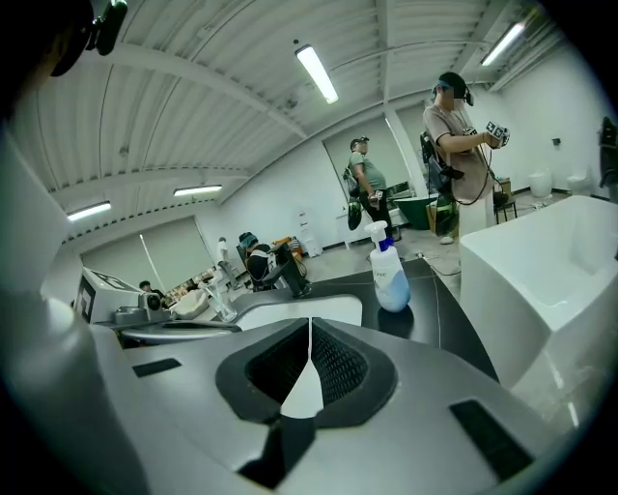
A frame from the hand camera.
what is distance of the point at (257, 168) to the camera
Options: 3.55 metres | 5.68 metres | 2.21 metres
3.55 metres
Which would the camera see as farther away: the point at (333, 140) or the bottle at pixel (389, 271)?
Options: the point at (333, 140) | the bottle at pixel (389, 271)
the point at (333, 140)
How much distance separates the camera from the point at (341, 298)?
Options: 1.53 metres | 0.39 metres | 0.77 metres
0.39 metres
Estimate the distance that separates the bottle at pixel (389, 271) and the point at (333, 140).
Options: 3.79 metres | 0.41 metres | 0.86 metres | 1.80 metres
3.79 metres
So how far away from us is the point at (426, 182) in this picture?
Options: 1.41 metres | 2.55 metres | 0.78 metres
2.55 metres
